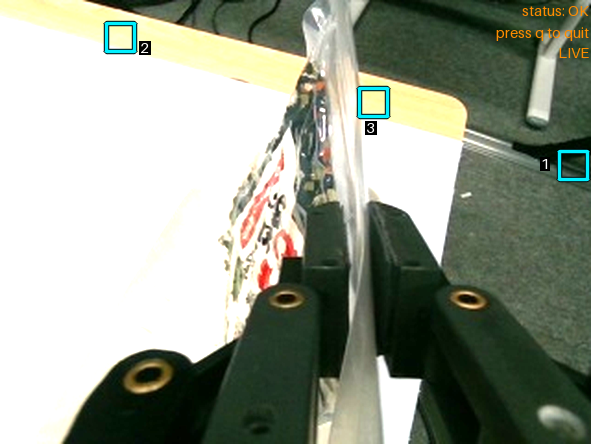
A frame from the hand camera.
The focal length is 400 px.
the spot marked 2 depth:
48 cm.
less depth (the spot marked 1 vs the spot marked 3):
The spot marked 3.
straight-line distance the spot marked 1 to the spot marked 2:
126 cm.
